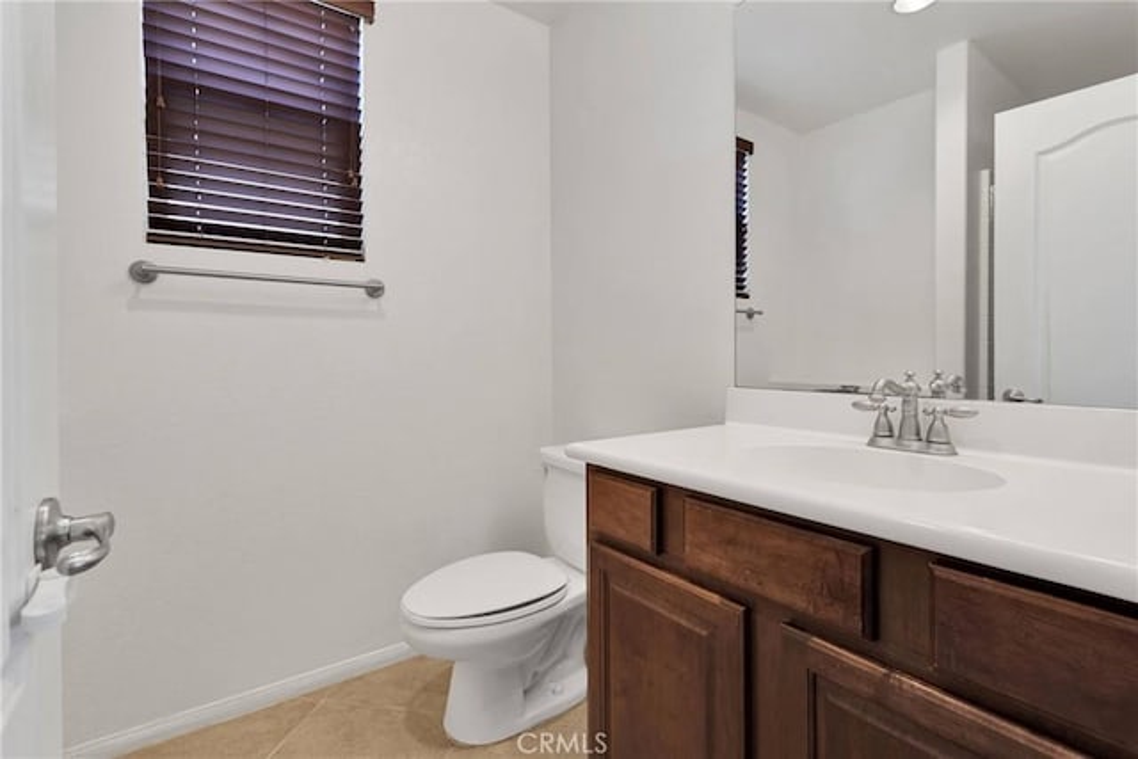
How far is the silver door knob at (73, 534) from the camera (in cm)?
51.6
